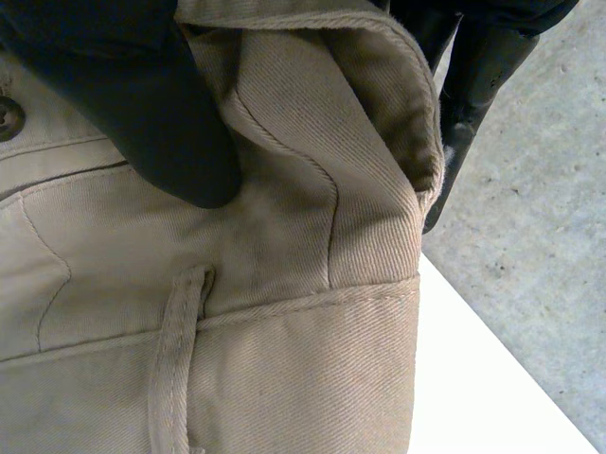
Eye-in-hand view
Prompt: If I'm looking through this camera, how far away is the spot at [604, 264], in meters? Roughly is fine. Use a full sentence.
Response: From where the picture was taken, the spot at [604, 264] is about 0.50 m away.

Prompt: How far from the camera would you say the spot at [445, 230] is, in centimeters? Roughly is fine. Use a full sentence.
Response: The spot at [445, 230] has a depth from the camera of 60 cm.

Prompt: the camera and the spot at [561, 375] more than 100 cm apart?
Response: no

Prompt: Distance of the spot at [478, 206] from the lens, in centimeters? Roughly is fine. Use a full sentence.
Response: The spot at [478, 206] appears at a camera distance of 57 cm.

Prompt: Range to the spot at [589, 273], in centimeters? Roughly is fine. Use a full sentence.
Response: Measured from the camera, the spot at [589, 273] is 51 cm away.

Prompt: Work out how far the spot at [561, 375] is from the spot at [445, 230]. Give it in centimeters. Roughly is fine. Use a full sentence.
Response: The distance of the spot at [561, 375] from the spot at [445, 230] is about 26 cm.

